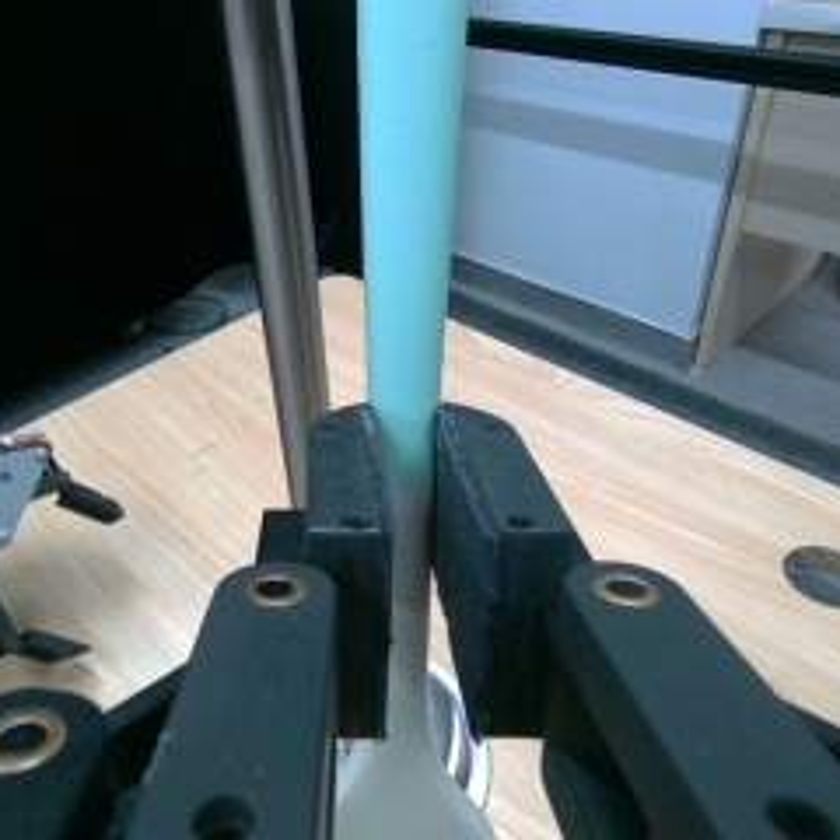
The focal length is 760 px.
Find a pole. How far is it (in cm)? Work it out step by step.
Location: (281, 246)
Edge pixels: (258, 255), (314, 250)
Apparent span = sqrt((314 - 258)^2 + (255 - 250)^2) = 56 px
True span: about 1.7 cm
Distance from the camera = focal length * true span / apparent span = 760 * 1.7 / 56 = 23.1 cm
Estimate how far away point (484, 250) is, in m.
1.893
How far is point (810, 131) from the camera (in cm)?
128.6
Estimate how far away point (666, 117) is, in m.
1.416
